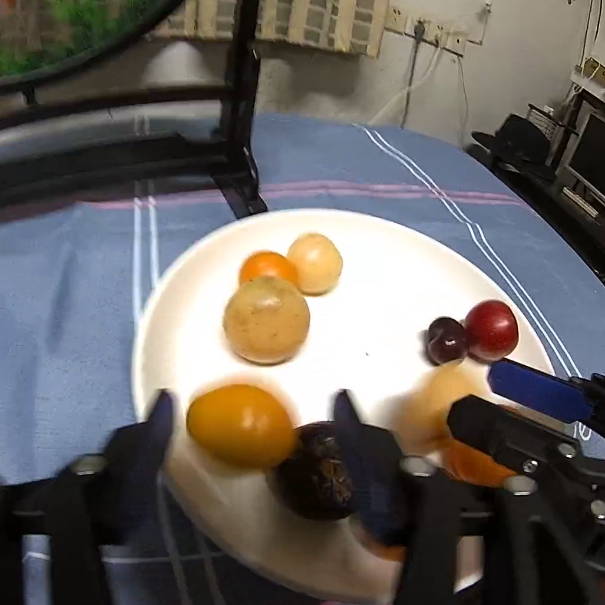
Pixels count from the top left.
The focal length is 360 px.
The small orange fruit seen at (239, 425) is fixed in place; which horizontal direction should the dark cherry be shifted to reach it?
left
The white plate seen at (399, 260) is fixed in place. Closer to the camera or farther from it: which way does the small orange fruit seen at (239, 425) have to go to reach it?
farther
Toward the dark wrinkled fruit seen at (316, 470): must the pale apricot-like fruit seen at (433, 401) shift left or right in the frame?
left
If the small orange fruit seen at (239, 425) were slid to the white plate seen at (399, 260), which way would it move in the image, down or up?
up
